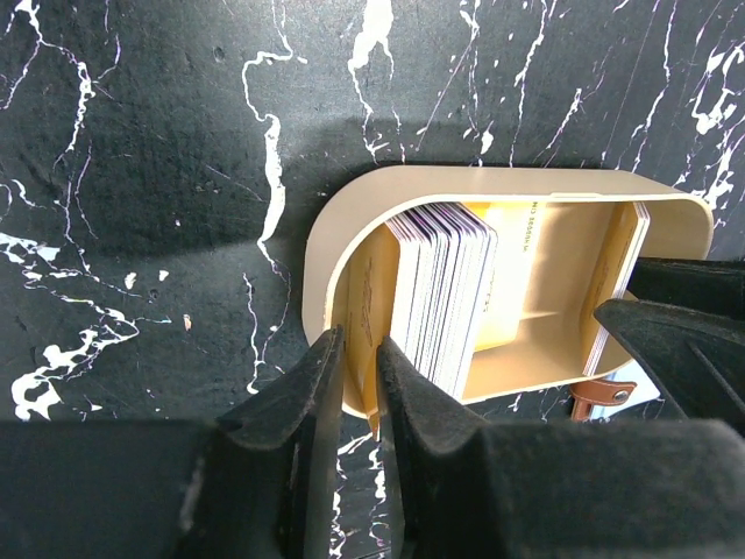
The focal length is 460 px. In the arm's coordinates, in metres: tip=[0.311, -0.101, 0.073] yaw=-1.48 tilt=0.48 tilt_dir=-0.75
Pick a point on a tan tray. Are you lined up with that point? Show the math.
Tan tray: pixel (541, 360)
Spot straight below the gripper: (312, 261)
Error right in the picture ≈ 0.109 m
Error up in the picture ≈ -0.063 m
Picture right, in the arm's axes = (cos(yaw), sin(yaw)) = (cos(-1.48), sin(-1.48)) = (0.091, -0.996)
Picture up, in the arm's axes = (-sin(yaw), cos(yaw)) = (0.996, 0.091)
Move = error right × picture right + error up × picture up = 0.109 × (0.091, -0.996) + (-0.063) × (0.996, 0.091) = (-0.053, -0.114) m
Goal = tip + move = (0.311, -0.101) + (-0.053, -0.114) = (0.258, -0.215) m
Distance to move = √((-0.053)² + (-0.114)²) = 0.126 m
Lined up (within 0.02 m)? 0.126 ≥ 0.02, so no
